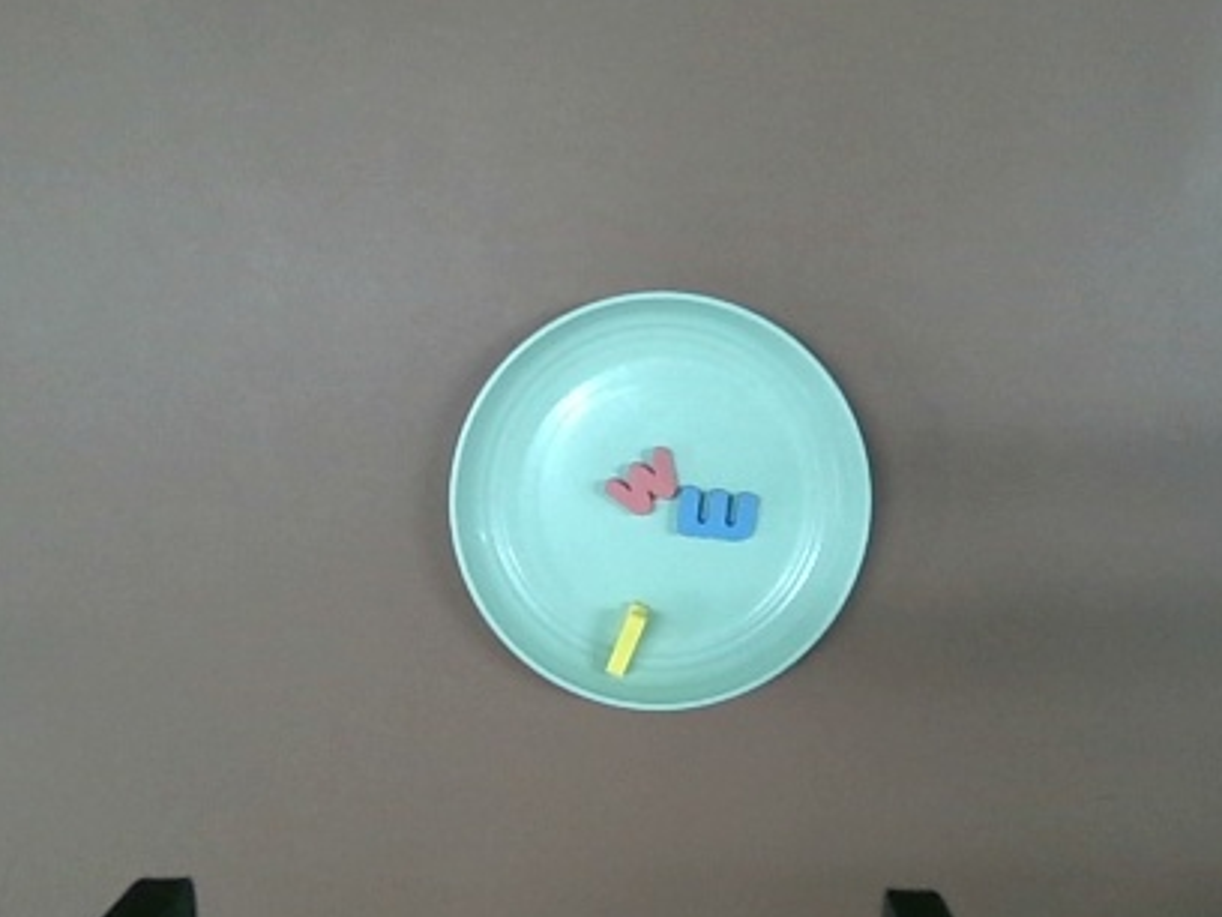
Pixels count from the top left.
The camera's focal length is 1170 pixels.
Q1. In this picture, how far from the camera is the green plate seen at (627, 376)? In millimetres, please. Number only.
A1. 561

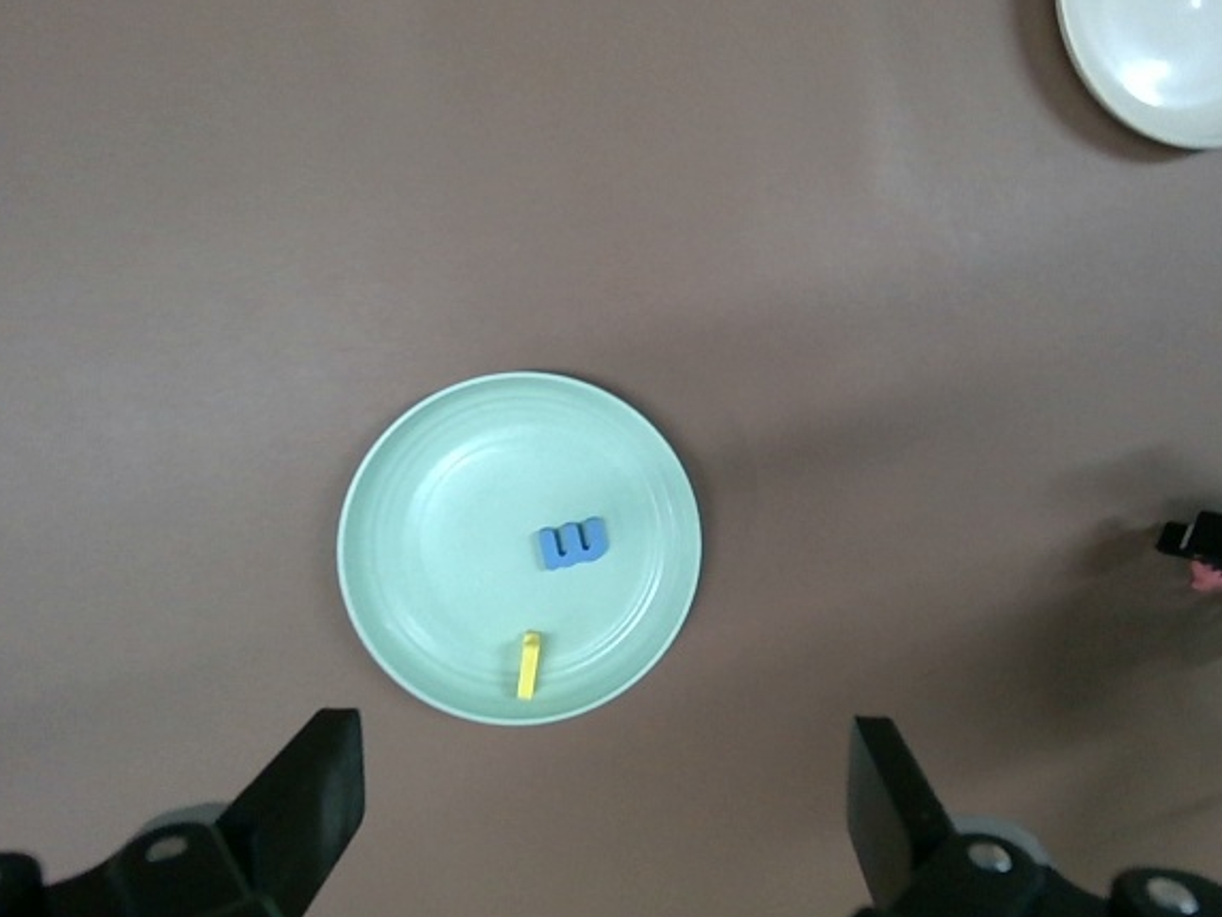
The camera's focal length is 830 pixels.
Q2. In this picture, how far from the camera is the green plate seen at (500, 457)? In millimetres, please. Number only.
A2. 470

